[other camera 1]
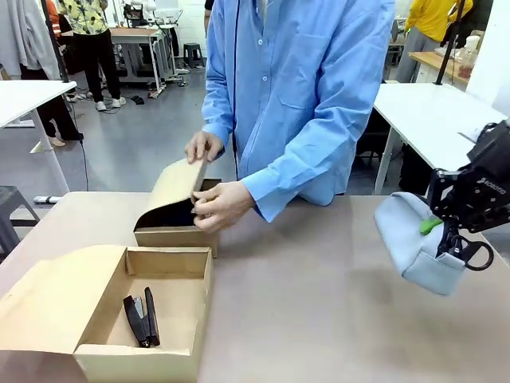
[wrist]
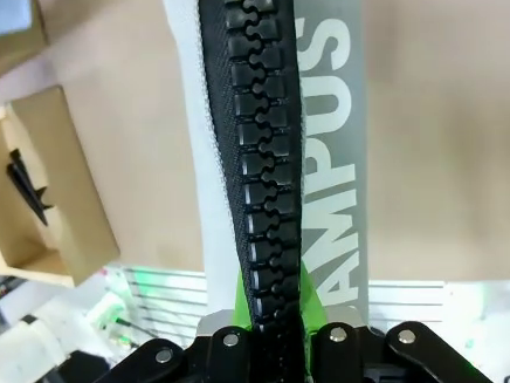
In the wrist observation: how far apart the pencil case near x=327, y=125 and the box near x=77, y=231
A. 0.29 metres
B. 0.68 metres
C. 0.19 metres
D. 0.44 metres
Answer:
D.
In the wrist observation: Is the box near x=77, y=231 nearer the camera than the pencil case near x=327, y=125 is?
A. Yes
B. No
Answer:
B.
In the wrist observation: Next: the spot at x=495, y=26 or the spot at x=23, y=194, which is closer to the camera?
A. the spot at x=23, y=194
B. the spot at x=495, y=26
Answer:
B.
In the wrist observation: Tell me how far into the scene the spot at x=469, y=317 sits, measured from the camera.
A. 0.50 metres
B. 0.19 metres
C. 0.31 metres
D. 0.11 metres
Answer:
A.
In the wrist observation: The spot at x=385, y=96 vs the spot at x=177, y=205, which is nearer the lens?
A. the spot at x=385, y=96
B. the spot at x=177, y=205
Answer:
A.
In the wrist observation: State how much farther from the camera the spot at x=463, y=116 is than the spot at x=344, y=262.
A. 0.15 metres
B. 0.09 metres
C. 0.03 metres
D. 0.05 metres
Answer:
A.
